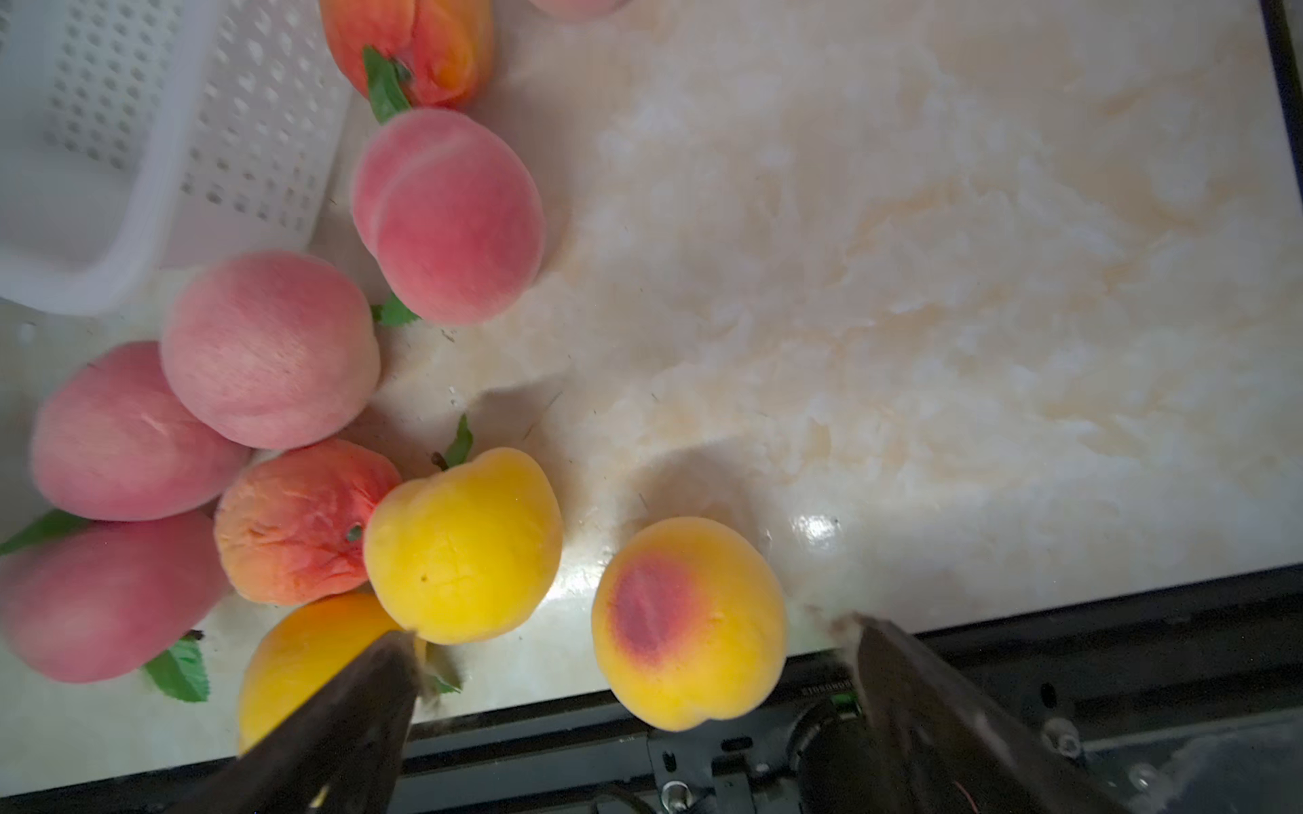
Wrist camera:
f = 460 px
Width-wise, the large yellow peach at (689, 614) comes in at three inches.
By my estimate, the white basket at (174, 106) is six inches from the camera.
